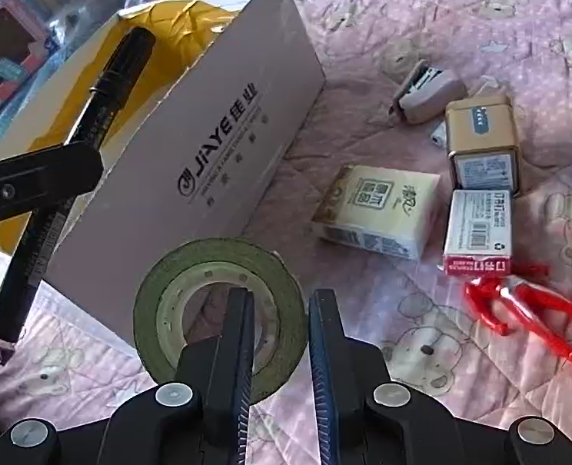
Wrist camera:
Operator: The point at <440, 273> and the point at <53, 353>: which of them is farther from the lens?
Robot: The point at <53, 353>.
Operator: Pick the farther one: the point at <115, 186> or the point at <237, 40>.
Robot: The point at <237, 40>.
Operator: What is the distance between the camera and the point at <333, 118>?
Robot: 16.0 inches.
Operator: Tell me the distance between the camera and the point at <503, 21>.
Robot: 15.8 inches.
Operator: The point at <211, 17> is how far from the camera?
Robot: 17.0 inches.
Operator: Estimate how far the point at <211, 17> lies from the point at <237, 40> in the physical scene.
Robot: 5.2 inches.
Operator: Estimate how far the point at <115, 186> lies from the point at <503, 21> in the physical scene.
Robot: 15.4 inches.
